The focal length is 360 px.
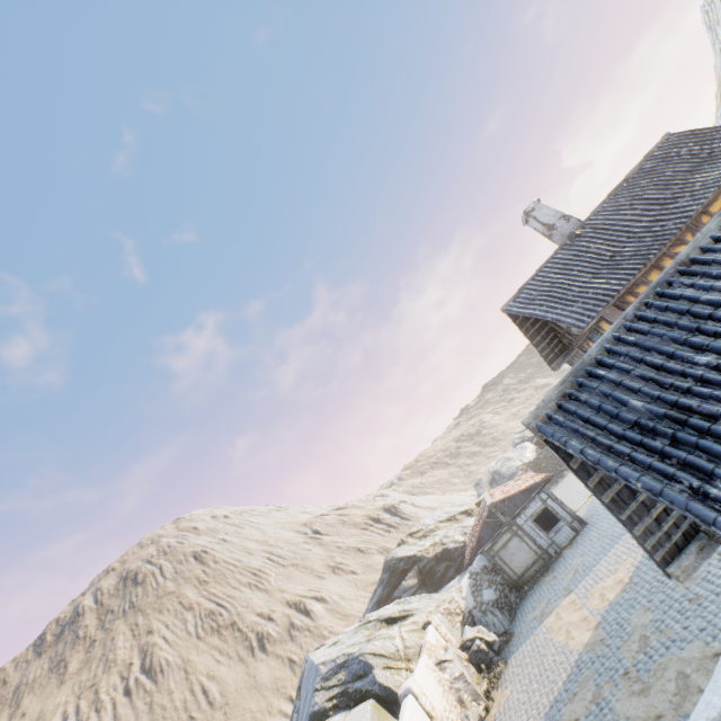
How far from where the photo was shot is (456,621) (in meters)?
19.6

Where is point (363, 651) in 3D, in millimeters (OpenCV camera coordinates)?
(142, 14717, 18219)

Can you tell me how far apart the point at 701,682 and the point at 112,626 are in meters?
78.5

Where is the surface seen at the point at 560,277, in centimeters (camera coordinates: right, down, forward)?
(781, -323, 1408)

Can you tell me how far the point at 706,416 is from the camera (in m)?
3.38

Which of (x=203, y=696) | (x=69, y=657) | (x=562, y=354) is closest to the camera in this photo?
(x=562, y=354)

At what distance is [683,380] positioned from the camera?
12.3 ft

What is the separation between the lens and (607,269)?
12.8m

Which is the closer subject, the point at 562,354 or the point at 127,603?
the point at 562,354

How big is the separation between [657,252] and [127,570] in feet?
307

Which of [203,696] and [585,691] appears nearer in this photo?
[585,691]

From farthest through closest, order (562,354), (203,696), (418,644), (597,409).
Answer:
(203,696)
(418,644)
(562,354)
(597,409)

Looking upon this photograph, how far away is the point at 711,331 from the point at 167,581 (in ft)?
264

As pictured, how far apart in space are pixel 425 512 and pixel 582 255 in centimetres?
5931

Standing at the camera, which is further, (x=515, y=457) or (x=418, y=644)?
(x=515, y=457)

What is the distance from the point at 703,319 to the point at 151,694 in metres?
62.7

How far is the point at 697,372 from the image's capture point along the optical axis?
144 inches

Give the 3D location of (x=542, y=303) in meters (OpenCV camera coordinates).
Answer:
(6.96, -2.18, 13.80)

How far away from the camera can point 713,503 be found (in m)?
2.99

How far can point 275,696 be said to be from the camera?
37.3m

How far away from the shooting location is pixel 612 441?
12.5 feet

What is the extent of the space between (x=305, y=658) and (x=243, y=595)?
35.0 meters

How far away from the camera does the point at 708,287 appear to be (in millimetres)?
4137
